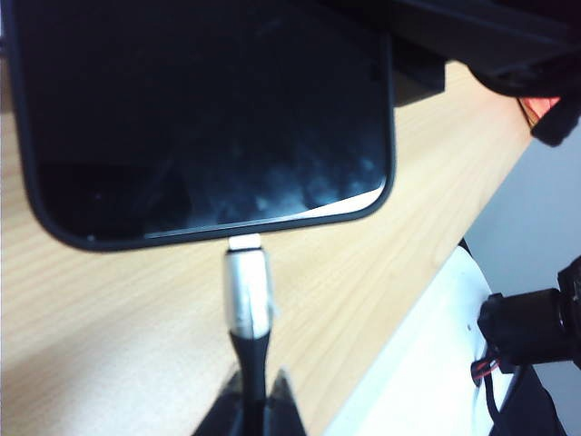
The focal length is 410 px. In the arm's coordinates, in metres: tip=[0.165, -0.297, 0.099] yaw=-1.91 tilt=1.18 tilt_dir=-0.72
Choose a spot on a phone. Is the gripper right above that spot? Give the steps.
Phone: pixel (208, 118)
Spot straight below the gripper: (121, 407)
Offset right in the picture ≈ -0.036 m (as if seen from straight overhead; perspective puts the point's pixel right of the landing spot)
Offset up in the picture ≈ 0.041 m
Picture right, in the arm's axes = (cos(yaw), sin(yaw)) = (cos(-1.91), sin(-1.91)) = (-0.333, -0.943)
Picture up, in the arm's axes = (-sin(yaw), cos(yaw)) = (0.943, -0.333)
Move = offset right · picture right + offset up · picture up = -0.036 · (-0.333, -0.943) + 0.041 · (0.943, -0.333) = (0.051, 0.020) m
New position = tip + move = (0.165, -0.297) + (0.051, 0.020) = (0.216, -0.277) m
Distance to move = √(0.051² + 0.020²) = 0.055 m
Lined up (within 0.02 m)? 0.055 ≥ 0.02, so no
